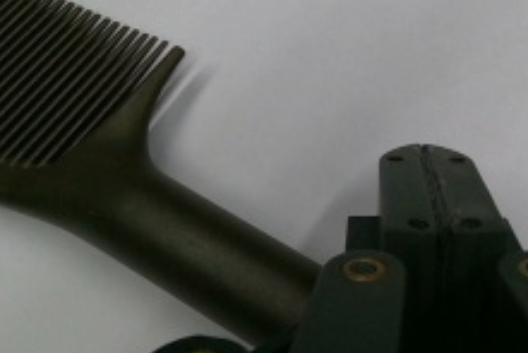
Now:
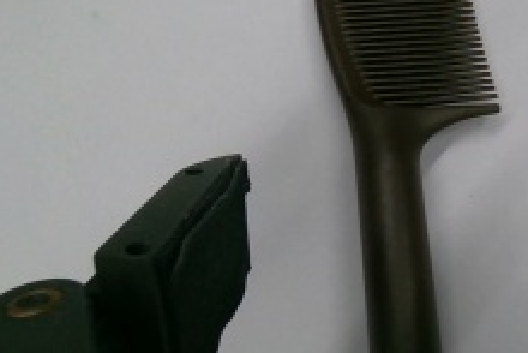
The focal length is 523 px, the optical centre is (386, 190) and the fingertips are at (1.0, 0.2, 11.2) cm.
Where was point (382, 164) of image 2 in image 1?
[123, 209]
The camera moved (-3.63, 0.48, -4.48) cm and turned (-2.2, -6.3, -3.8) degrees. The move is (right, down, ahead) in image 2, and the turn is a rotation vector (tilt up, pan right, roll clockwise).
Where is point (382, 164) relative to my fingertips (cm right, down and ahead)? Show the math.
Match in image 1: (123, 209)
Lens distortion: small
With the camera's turn undone = (123, 209) rotated by (2.2, 6.3, 3.8) degrees = (192, 174)
Shift in x = 192 − 382 = -190 px
Pixels from centre = 192 − 386 = -194 px
Depth = (focal length × move right − pixels from centre × move ahead) / shift = (523 × (-3.63) − (-194) × (-4.48)) / (-190) = (-1898.49 − 869.12) / (-190) = -2767.61 / (-190) = 14.6 cm
Right of the camera = (x − centre x) × depth / focal length = (382 − 386) × 14.6 / 523 = -0.1 cm
Down from the camera = (y − centre y) × depth / focal length = (164 − 190) × 14.6 / 523 = -0.7 cm
From the fingertips = (right, down, depth) − fingertips = (-0.1, -0.7, 14.6) − (1.0, 0.2, 11.2) = (-1.1, -0.9, 3.4) cm
Would closing now pinch that exact spot? no
